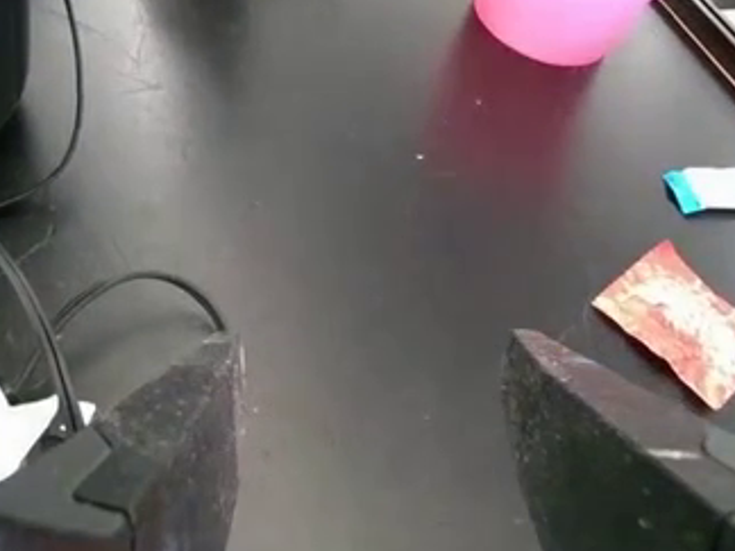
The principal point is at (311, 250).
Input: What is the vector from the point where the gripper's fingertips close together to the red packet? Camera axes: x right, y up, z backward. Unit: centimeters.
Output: (21.1, -3.3, -30.3)
